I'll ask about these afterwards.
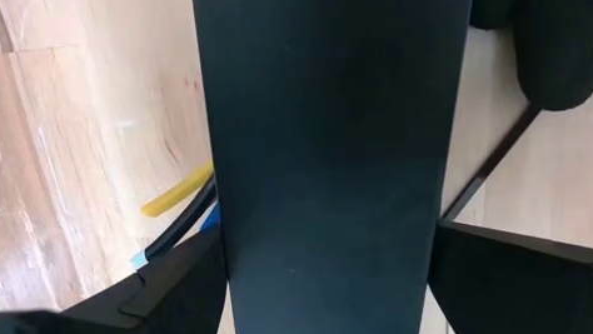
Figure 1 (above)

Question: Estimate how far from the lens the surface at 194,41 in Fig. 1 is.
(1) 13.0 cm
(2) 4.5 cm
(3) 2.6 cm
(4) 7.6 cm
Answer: (1) 13.0 cm

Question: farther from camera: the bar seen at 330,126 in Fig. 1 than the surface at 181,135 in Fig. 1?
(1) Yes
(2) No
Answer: (2) No

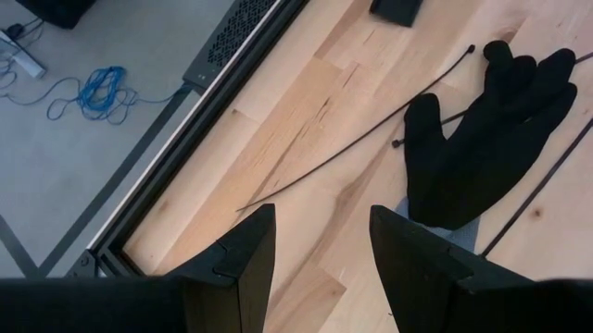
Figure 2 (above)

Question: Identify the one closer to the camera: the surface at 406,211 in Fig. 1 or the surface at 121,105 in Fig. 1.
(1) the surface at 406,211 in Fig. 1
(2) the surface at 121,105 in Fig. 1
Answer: (1) the surface at 406,211 in Fig. 1

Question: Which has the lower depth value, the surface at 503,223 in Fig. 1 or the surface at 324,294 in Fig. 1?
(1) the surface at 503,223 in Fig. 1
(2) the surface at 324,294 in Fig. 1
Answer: (2) the surface at 324,294 in Fig. 1

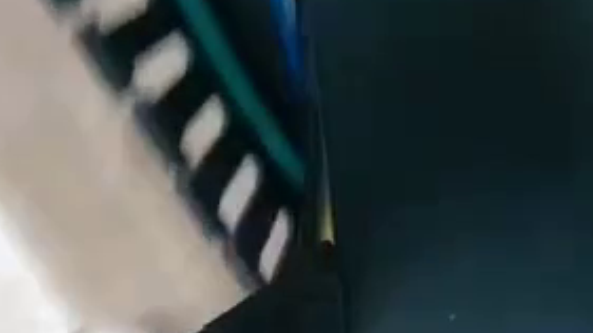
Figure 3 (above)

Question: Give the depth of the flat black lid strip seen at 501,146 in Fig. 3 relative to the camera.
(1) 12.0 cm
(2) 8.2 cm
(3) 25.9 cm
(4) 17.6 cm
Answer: (2) 8.2 cm

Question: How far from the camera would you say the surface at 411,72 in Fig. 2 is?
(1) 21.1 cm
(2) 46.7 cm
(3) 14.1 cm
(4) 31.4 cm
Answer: (4) 31.4 cm

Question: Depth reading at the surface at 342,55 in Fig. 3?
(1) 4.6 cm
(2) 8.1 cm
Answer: (2) 8.1 cm

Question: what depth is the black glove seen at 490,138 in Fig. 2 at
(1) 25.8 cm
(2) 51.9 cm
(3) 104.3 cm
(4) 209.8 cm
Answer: (1) 25.8 cm

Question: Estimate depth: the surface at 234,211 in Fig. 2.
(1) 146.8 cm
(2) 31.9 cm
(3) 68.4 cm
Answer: (2) 31.9 cm

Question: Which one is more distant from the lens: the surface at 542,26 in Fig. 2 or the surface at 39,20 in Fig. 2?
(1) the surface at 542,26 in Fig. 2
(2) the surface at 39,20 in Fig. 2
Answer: (2) the surface at 39,20 in Fig. 2

